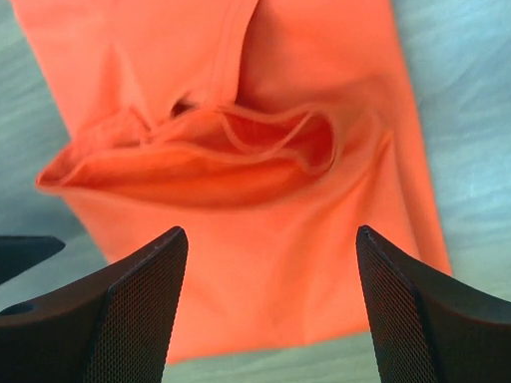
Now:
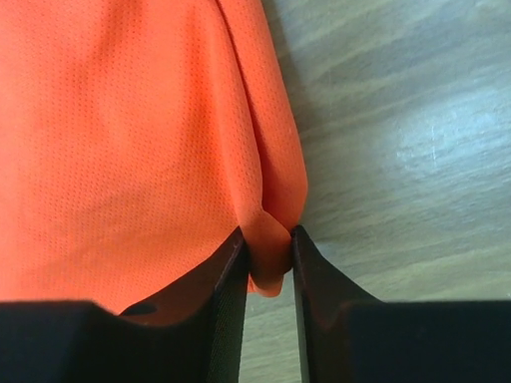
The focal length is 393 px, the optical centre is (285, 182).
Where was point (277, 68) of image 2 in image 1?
[437, 213]
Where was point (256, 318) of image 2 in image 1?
hidden
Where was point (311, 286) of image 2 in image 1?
on the gripper
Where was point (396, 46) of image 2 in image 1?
[505, 208]
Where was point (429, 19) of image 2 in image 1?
out of view
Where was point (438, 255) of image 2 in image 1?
out of view
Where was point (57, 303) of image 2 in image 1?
on the gripper
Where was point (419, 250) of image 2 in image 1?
hidden
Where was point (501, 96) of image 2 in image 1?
out of view
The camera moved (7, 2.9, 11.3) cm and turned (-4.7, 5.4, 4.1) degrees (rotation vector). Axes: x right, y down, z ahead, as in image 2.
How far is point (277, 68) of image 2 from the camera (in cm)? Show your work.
Match in image 1: (437, 213)
Lens distortion: small
Without the rotation = (437, 213) rotated by (4.7, -5.4, -4.1) degrees = (396, 171)
Parallax in x = 396 - 277 = 119 px
Pixels from centre = 396 - 285 = 111 px
Depth = (focal length · move right - pixels from centre · move ahead) / parallax = (393 · 7 - 111 · 11.3) / 119 = (2751 - 1254.3) / 119 = 1496.7 / 119 = 12.6 cm
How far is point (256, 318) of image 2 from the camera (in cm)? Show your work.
Match in image 1: hidden, so can't triangulate
Depth ≈ 17.3 cm
